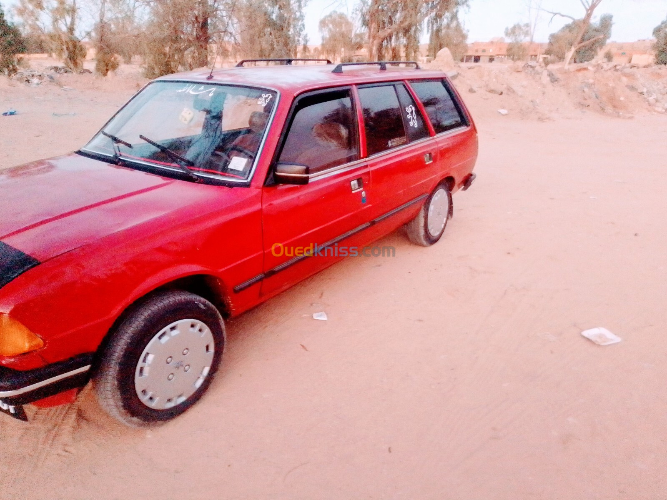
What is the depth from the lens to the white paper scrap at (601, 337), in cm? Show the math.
Edges: (581, 332), (621, 340)
Physical size across the view ≈ 29.8 cm
Apparent size = √((621 − 581)² + (340 − 332)²) = 41 px
Focal length ≈ 450 px
Distance = focal length × physical size ÷ apparent size = 450 × 29.8 ÷ 41 = 327.1 cm
